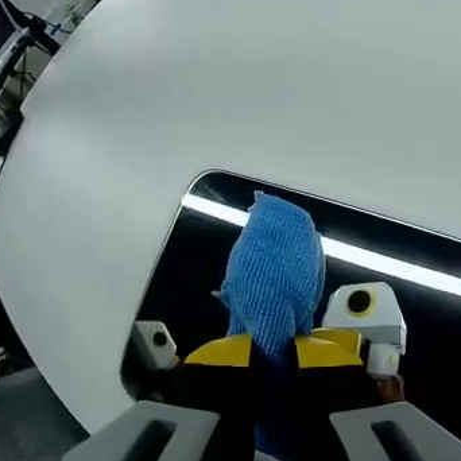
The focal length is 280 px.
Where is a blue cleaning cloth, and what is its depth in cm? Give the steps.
Position in the image: (271, 291)
Opposite edges: (228, 265), (321, 292)
Span in pixels = √((321 - 228)² + (292 - 265)²) = 97 px
Physical span ≈ 4.0 cm
Distance from the camera = focal length · physical span / span in pixels = 280 · 4.0 / 97 = 11.5 cm
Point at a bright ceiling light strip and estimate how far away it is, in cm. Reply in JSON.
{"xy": [340, 251], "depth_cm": 13.2}
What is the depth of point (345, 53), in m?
0.18
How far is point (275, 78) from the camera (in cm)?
19.0
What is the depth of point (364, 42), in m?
0.18
